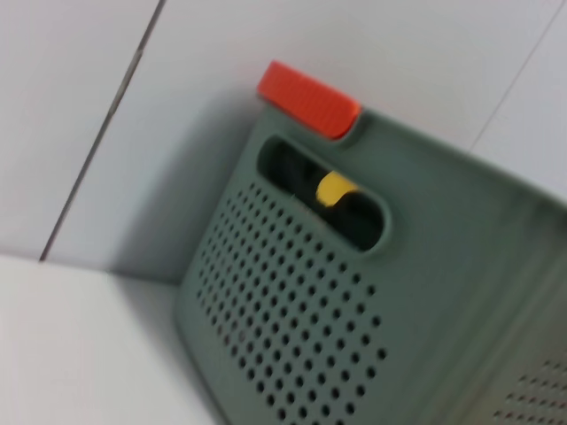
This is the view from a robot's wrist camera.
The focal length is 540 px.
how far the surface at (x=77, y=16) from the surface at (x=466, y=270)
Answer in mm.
roughly 254 mm
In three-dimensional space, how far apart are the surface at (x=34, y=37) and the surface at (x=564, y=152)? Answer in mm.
roughly 617 mm
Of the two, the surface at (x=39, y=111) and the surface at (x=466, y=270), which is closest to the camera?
the surface at (x=466, y=270)
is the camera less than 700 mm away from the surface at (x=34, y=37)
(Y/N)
Y
